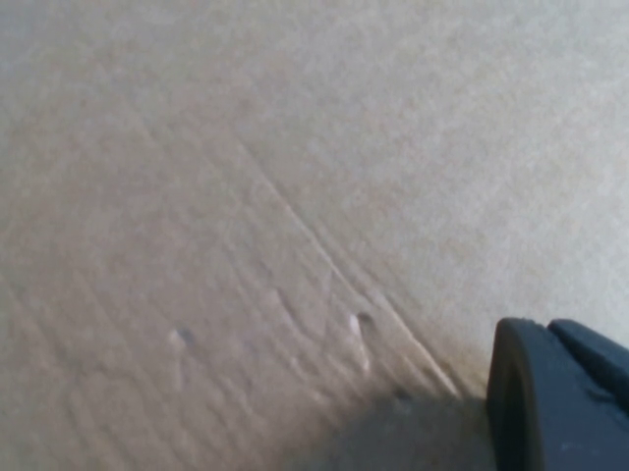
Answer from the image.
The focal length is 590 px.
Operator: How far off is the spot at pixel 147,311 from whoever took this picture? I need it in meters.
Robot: 0.132 meters.
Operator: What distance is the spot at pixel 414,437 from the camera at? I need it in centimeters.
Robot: 12.9 centimeters.
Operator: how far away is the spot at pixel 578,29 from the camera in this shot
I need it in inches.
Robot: 8.3 inches.
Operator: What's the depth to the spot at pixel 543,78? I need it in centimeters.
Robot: 19.5 centimeters.
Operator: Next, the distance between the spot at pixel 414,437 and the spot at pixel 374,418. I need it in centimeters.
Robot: 0.9 centimeters.
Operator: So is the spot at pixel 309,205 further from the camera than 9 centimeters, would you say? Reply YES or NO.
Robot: YES.
